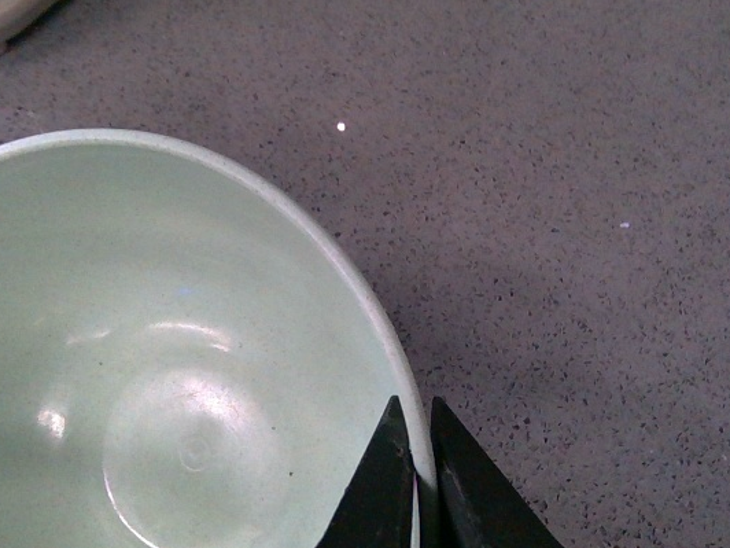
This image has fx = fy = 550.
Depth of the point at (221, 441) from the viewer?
140 millimeters
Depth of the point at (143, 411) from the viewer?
143 millimeters
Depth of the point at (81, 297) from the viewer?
137 millimeters
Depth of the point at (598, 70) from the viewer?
311 millimeters
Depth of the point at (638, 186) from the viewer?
274 millimeters
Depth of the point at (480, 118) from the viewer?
287 millimeters
